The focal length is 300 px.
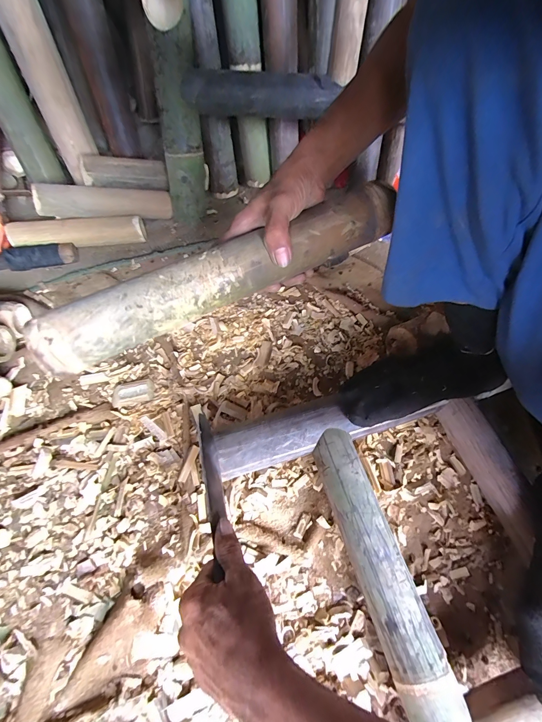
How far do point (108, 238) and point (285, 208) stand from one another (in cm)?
49.9

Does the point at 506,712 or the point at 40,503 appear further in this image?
the point at 40,503

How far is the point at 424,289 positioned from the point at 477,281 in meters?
0.046

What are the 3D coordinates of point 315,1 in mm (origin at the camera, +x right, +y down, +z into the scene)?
(81, -658, 558)

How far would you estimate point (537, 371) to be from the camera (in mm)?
307

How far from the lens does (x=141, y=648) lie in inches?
14.13

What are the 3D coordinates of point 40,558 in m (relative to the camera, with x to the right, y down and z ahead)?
(-0.300, 0.258, 0.397)

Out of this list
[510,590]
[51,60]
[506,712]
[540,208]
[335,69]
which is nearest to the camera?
[540,208]

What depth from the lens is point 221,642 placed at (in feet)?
0.818

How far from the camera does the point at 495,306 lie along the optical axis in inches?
12.44

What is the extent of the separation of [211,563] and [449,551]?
1.079 feet

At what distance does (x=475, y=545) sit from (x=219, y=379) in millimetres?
450

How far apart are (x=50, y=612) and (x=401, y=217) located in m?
0.581

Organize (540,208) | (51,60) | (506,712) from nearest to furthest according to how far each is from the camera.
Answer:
(540,208) < (506,712) < (51,60)

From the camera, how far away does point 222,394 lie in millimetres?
518

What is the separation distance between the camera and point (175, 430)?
0.490m

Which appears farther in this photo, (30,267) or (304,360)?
(30,267)

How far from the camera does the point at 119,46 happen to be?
0.681m

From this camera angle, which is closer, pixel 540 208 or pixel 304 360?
pixel 540 208

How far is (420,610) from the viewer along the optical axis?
33.7 centimetres

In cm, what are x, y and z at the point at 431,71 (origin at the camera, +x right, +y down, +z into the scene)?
(9.6, -17.2, 18.2)

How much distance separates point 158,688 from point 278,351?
1.543 ft

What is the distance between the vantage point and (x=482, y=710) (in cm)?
30.4
